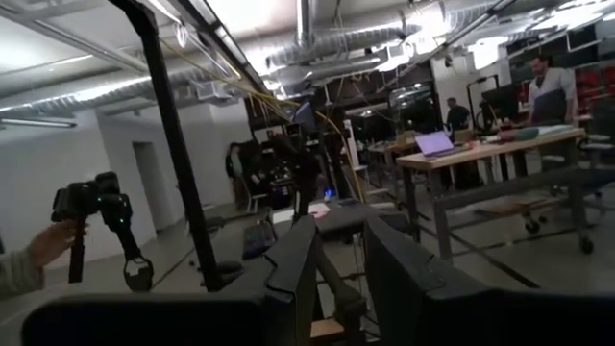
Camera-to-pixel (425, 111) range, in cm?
It's roughly 505 cm from the lens.
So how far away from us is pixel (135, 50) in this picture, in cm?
The depth is 338 cm.
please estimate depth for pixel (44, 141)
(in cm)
Pixel (44, 141) sits about 393 cm away.
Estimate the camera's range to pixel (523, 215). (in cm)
Estimated at 295 cm.
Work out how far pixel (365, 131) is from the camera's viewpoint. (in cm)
I'd estimate 513 cm.
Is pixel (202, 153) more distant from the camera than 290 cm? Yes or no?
Yes.
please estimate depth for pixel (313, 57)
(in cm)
Around 418 cm.
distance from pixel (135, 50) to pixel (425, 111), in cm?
Estimated: 417 cm.
